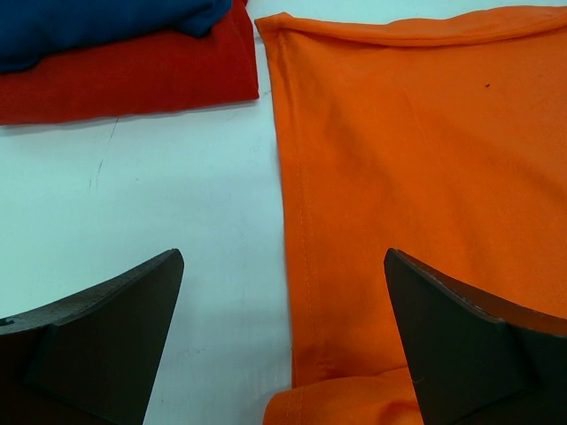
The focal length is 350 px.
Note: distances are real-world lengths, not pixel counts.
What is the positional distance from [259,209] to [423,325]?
135 millimetres

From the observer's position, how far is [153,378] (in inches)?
4.76

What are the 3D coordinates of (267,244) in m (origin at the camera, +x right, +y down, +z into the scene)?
(-0.010, 0.016, 0.214)

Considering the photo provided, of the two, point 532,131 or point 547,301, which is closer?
point 547,301

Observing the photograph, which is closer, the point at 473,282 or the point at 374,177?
the point at 473,282

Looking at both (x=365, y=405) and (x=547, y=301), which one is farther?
(x=547, y=301)

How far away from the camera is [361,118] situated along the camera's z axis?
244mm

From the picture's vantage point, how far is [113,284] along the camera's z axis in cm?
10.3

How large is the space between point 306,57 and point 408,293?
8.16 inches

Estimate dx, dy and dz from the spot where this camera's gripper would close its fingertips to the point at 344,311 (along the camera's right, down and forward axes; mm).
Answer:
(35, 35, 46)

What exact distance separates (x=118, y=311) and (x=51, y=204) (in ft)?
0.579

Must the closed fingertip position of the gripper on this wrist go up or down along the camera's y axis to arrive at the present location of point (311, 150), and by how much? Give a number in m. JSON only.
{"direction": "up", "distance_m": 0.063}

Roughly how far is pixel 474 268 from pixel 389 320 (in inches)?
2.40

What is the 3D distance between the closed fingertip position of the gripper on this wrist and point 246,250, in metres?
0.067

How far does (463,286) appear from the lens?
0.101m

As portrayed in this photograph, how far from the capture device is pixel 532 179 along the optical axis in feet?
0.735

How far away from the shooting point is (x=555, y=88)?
0.253 m

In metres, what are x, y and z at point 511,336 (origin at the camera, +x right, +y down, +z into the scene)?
(0.044, 0.023, 0.067)

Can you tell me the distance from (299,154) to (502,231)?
0.136 metres

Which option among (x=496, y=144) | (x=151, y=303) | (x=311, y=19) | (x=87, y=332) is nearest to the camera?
(x=87, y=332)

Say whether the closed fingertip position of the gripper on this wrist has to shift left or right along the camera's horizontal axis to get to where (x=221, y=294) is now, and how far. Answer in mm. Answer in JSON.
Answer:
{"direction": "left", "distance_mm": 35}

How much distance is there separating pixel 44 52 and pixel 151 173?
0.100 m

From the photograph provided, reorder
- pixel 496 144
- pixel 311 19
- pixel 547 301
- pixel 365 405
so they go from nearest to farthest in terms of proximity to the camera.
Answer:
pixel 365 405 → pixel 547 301 → pixel 496 144 → pixel 311 19

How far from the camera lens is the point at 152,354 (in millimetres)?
120

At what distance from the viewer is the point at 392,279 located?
14.2 cm

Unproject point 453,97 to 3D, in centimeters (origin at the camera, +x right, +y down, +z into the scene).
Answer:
(12.3, -8.8, 25.2)

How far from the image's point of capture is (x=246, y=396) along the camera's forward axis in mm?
181
